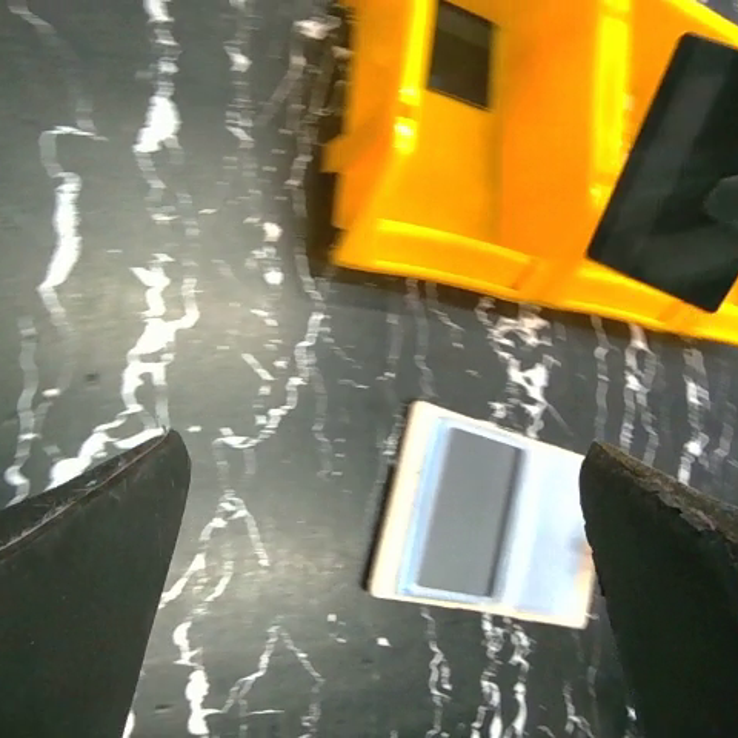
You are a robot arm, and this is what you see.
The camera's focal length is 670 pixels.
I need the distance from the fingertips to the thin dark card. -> 6.2 inches
